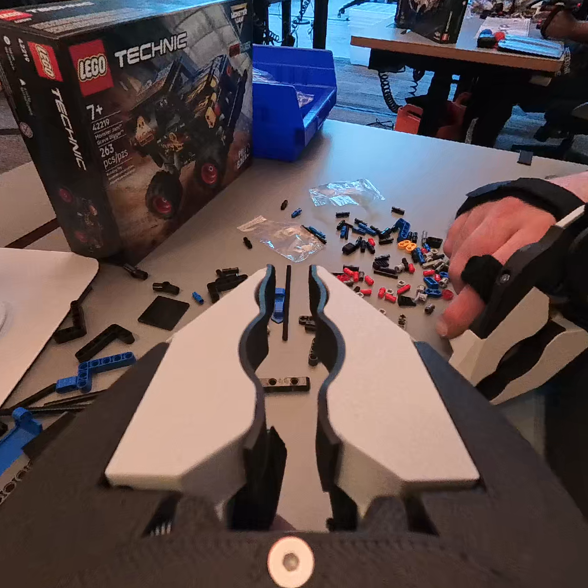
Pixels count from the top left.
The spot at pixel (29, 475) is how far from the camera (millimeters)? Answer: 63 mm
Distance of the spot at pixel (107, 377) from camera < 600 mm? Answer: yes
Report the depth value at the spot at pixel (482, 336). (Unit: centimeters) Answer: 21.4 cm
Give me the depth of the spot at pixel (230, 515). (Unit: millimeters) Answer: 200 mm
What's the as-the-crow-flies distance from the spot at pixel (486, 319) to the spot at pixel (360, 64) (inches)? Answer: 169.0 in
